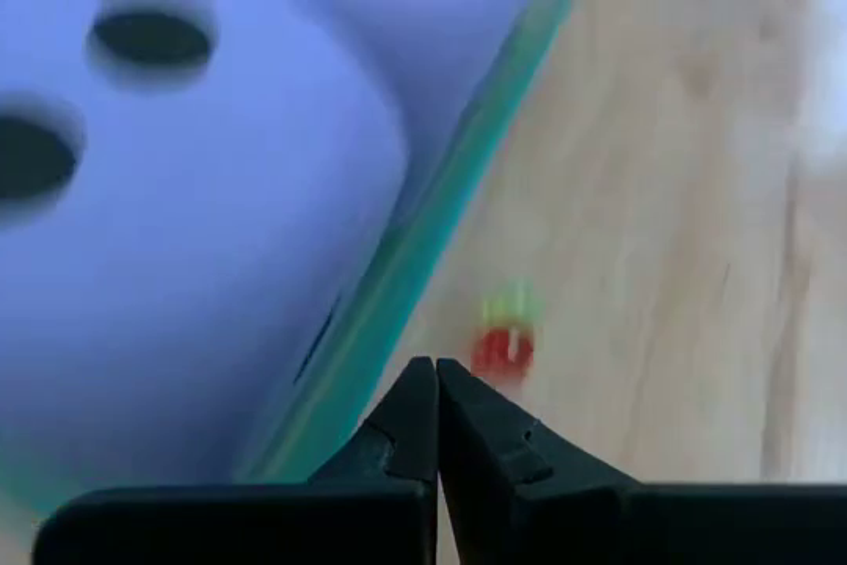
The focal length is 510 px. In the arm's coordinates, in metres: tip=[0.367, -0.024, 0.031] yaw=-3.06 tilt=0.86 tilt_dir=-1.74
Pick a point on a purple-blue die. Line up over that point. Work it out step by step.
Purple-blue die: pixel (118, 236)
Going straight down, the gripper lands at: (393, 411)
Error right in the image ~ -0.078 m
Error up in the image ~ 0.042 m
Image right, in the arm's axes = (cos(yaw), sin(yaw)) = (cos(-3.06), sin(-3.06)) = (-0.997, -0.082)
Image up, in the arm's axes = (-sin(yaw), cos(yaw)) = (0.082, -0.997)
Move = error right * image right + error up * image up = -0.078 * (-0.997, -0.082) + 0.042 * (0.082, -0.997) = (0.081, -0.035) m
Goal = tip + move = (0.367, -0.024) + (0.081, -0.035) = (0.448, -0.059) m
Distance to move = sqrt(0.081**2 + (-0.035)**2) = 0.088 m
Lined up already (within 0.02 m)? 0.088 >= 0.02, so no
